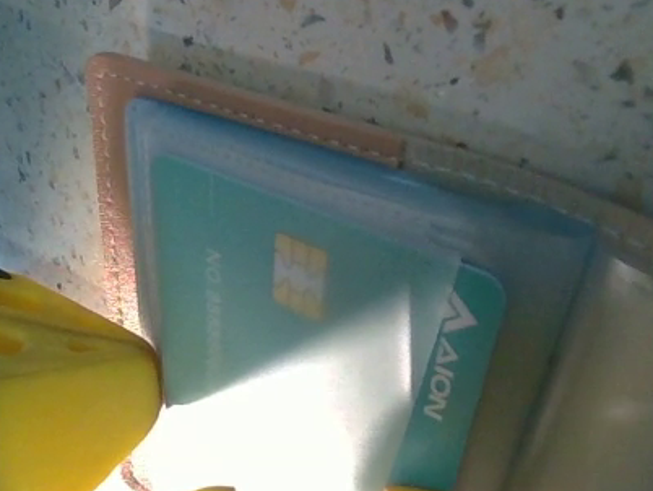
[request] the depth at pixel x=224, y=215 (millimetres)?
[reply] ~89 millimetres
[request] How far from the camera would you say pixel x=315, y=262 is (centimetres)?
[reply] ~8.3 centimetres
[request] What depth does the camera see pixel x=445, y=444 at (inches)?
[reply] ~3.2 inches
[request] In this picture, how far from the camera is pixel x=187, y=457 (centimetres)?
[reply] ~11.9 centimetres
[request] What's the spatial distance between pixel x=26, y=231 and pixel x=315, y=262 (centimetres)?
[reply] ~10.1 centimetres
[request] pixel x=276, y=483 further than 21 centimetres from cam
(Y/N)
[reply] N
